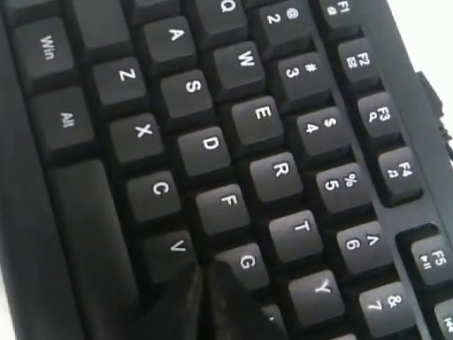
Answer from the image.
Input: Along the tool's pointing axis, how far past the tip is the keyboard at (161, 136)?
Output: 0.034 metres
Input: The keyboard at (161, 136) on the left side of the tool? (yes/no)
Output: Yes
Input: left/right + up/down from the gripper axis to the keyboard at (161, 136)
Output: Left 0.013 metres, up 0.043 metres
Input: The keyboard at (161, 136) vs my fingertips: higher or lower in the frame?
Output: Higher
